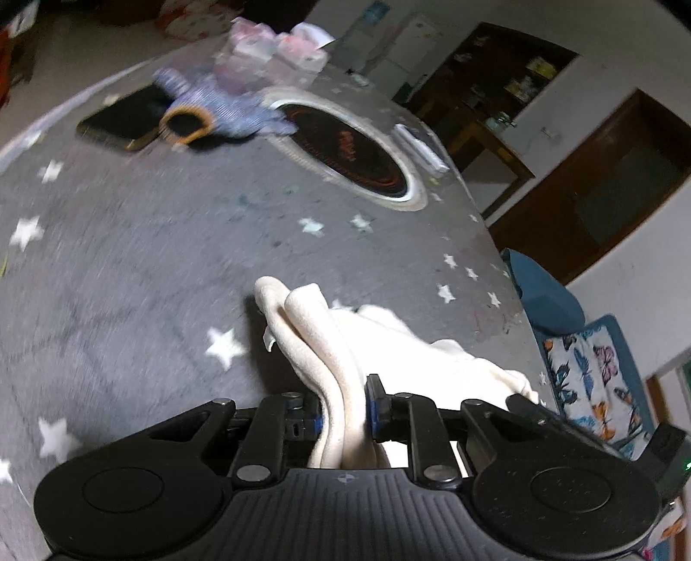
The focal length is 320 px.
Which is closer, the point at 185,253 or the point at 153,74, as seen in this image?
the point at 185,253

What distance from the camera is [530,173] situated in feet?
6.865

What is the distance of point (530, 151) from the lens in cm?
216.6

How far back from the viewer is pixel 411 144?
64.3 centimetres

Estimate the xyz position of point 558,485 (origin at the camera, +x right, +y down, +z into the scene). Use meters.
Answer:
(0.042, 0.036, 0.046)

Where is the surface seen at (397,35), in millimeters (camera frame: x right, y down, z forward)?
(651, -3526, 3079)

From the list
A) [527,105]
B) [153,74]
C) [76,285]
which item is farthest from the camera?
[527,105]

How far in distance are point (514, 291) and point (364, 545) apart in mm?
542

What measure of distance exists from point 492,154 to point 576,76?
4.033 ft

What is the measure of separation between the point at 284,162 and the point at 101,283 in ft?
0.765

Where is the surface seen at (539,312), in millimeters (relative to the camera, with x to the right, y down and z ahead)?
(830, 40, 1214)

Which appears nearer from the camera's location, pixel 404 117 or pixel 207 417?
pixel 207 417

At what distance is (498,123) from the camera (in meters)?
2.274

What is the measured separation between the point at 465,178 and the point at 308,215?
3077mm

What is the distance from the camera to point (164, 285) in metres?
0.169

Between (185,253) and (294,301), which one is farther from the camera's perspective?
(185,253)

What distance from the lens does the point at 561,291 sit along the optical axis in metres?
1.272

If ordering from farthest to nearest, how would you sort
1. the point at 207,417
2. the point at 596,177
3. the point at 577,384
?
the point at 596,177, the point at 577,384, the point at 207,417

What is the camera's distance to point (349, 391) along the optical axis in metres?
0.134

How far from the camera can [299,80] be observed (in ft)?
1.771

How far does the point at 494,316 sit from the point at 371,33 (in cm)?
470.3

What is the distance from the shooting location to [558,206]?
206.0cm

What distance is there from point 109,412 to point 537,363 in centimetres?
48.8
